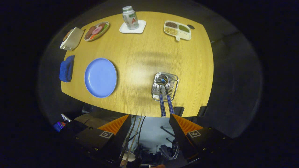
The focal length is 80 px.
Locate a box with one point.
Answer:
(72, 38)

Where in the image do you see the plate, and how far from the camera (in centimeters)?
(100, 77), 31.7 centimeters

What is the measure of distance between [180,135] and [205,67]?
40.8 centimetres

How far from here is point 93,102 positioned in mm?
343

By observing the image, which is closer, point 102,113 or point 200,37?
point 200,37

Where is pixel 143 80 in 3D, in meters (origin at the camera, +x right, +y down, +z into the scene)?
(-0.035, -0.036, 0.335)

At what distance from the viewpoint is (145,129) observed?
114.3 cm

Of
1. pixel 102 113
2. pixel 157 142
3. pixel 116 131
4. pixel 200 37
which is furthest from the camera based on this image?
pixel 157 142

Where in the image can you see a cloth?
(66, 68)

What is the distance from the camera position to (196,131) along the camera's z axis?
0.220 feet

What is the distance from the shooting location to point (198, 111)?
14.58 inches

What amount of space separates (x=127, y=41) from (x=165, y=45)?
19.0 centimetres

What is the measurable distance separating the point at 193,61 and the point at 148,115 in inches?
15.27

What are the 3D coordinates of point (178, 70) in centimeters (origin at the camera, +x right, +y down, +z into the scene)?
(12.6, -9.0, 33.1)

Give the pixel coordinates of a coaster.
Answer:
[141, 28]

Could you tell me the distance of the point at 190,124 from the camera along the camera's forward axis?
94mm

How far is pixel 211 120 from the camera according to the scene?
0.32 meters

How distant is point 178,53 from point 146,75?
0.20 metres

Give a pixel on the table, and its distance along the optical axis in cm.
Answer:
[140, 58], 32.0 cm

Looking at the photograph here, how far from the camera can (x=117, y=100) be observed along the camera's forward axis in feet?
1.14

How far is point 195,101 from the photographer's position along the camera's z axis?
35.8 centimetres

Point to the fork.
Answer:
[160, 97]
